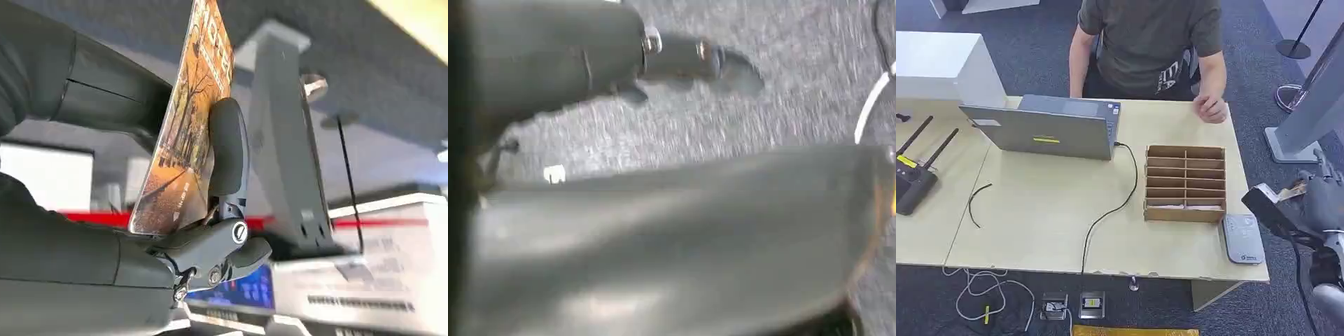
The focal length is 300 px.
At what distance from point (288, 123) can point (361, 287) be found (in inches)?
170.51

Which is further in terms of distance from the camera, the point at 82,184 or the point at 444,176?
the point at 444,176

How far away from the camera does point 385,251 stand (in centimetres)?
448.3

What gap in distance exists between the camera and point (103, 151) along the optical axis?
2.597 metres

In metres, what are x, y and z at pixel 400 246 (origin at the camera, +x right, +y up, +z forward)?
(2.461, -1.107, 4.339)

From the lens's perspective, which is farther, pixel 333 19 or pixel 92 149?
pixel 92 149

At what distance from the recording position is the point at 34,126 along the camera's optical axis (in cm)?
210.2

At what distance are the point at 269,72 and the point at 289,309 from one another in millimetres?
5453

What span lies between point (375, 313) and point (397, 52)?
413.8 centimetres

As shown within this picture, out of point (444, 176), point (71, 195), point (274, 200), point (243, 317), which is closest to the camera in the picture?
point (274, 200)

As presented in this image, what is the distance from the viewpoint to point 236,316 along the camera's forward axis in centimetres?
681.6

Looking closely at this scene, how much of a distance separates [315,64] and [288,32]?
0.363m

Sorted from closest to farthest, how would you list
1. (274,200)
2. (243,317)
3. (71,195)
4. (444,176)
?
(274,200) < (71,195) < (444,176) < (243,317)

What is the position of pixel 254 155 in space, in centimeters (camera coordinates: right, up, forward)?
(13.1, 5.4, 134.1)

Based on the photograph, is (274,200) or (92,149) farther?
(92,149)

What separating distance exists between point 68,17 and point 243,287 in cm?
653.2

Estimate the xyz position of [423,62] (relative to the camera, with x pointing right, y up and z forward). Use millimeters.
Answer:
(1096, 580, 1711)

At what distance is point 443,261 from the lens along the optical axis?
4000 mm

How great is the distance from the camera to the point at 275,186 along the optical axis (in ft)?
3.922

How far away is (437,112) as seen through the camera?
7.556ft

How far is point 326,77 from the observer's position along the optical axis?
70.38 inches

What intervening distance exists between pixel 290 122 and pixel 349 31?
561 mm

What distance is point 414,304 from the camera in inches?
160.73
